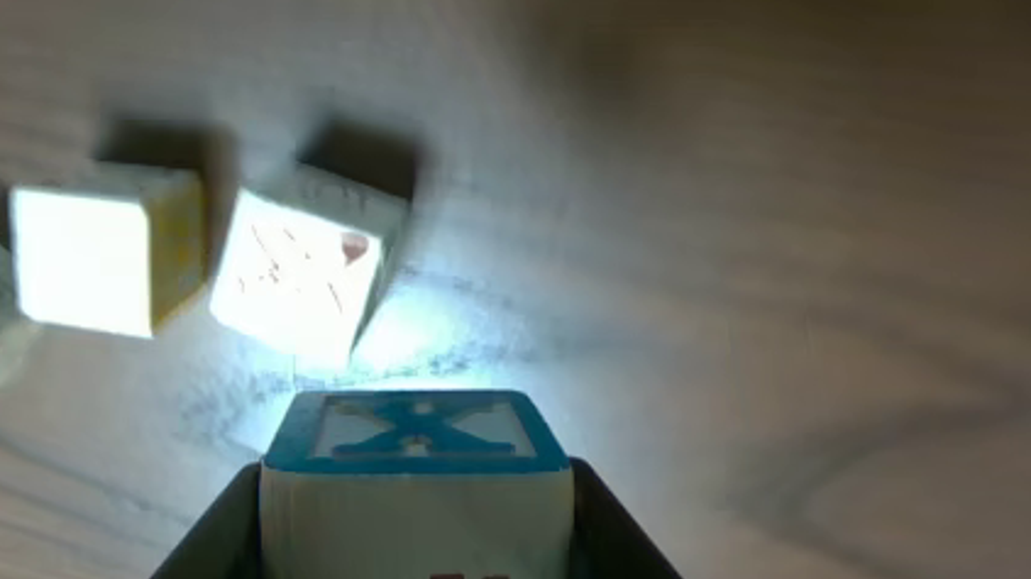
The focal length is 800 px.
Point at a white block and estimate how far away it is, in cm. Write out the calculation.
Position in the image: (301, 282)
Opposite edges: (276, 347), (333, 177)
Size in pixels = sqrt((333 - 276)^2 + (347 - 177)^2) = 179 px
Physical size: about 3.9 cm
Distance = focal length * physical size / size in pixels = 800 * 3.9 / 179 = 17.4 cm
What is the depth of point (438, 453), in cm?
8.3
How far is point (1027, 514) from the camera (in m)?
0.176
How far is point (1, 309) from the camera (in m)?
0.189
